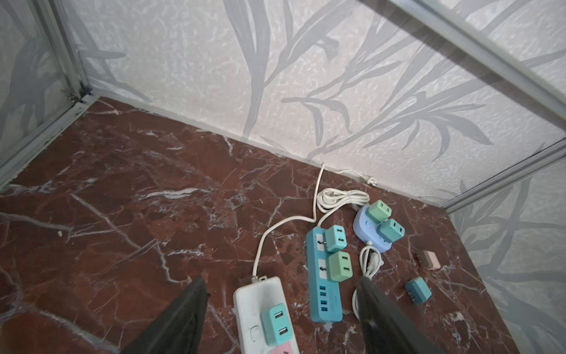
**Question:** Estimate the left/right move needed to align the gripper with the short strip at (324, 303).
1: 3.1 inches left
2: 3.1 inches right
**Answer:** 2

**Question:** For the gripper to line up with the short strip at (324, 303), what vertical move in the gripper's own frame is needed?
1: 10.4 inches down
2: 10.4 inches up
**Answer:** 1

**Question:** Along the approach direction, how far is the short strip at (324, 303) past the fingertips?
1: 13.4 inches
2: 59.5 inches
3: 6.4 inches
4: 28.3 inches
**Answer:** 3

